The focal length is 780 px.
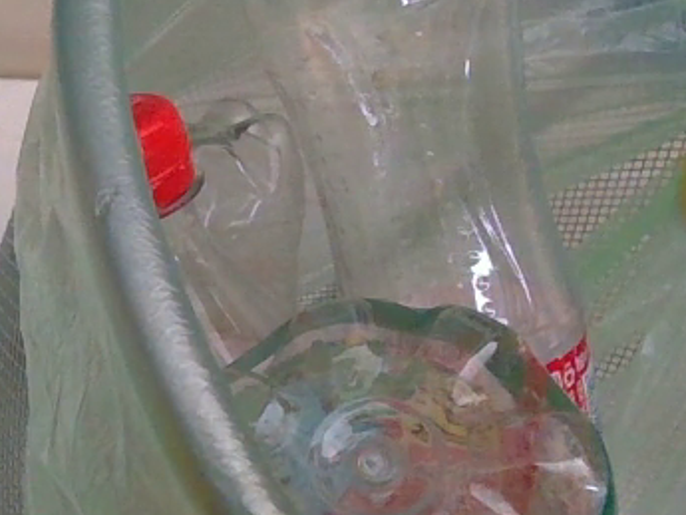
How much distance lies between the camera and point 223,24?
206 mm

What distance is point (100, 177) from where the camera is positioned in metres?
0.081

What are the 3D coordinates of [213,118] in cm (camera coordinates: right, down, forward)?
(-3.7, -3.9, 21.9)

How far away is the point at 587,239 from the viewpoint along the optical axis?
11.32 inches

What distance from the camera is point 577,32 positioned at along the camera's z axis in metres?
0.262

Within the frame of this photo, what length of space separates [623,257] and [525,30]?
0.085m

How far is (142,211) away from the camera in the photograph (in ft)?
0.264

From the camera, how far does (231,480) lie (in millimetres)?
72

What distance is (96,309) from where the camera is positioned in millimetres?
81

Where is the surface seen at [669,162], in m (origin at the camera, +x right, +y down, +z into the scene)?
(0.106, -0.031, 0.270)

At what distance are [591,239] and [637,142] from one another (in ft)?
0.119

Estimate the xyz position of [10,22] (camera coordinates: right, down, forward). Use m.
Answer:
(-0.187, -0.133, 0.424)

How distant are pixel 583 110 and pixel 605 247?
0.159ft

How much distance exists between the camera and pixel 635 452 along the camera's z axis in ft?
0.905

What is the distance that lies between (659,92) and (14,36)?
1.126 ft

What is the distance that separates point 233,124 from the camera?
222 mm
